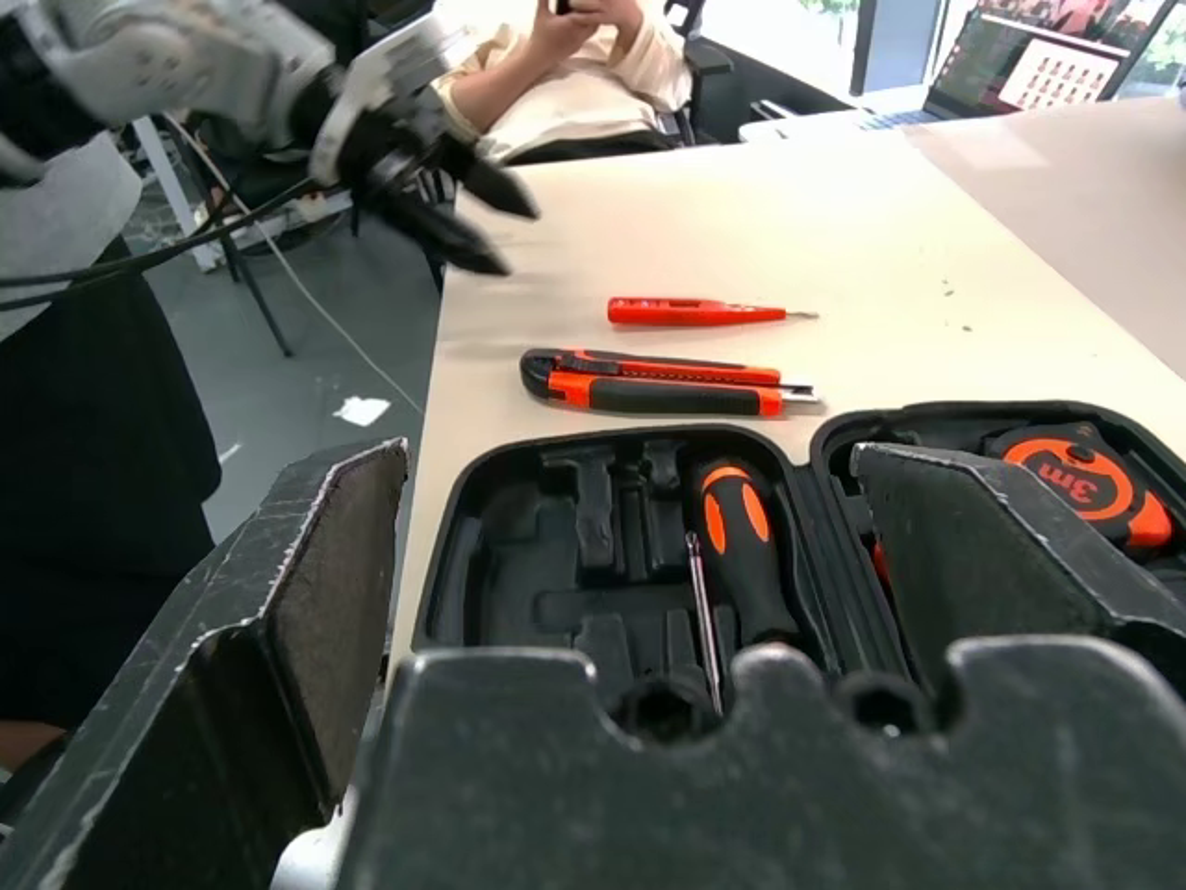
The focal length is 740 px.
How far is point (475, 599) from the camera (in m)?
0.275
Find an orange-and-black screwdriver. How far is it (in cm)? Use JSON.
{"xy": [731, 520], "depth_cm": 28.1}
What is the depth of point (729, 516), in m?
0.282
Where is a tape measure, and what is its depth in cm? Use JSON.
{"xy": [1072, 458], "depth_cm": 28.6}
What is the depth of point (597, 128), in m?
0.929
